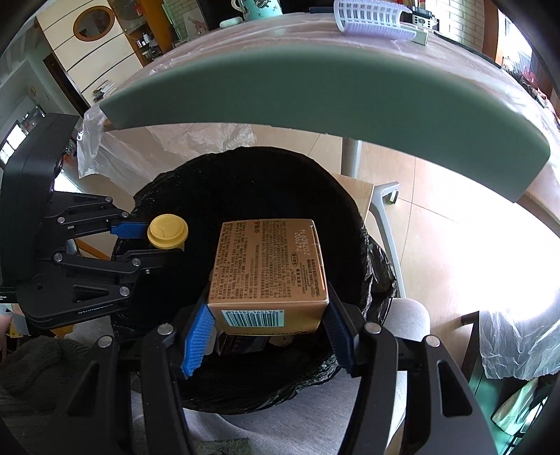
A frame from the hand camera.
(1) Which one is more distant from the lens: the spot at (189, 166) or the green chair backrest at (315, 91)? Tell me briefly.
Solution: The spot at (189, 166) is the farther one.
(2) How far does the yellow lid at (167, 231) lie from the point of view of this shot? Tell me briefly.
Solution: Depth: 16.1cm.
(3) What is the distance between the camera and the gold cardboard box at (269, 265)? Tell me briefly.
Solution: Its depth is about 10.5cm.
(4) Taking 200cm as the threshold, is the spot at (421, 174) beyond it from the camera? Yes or no?
Solution: No.
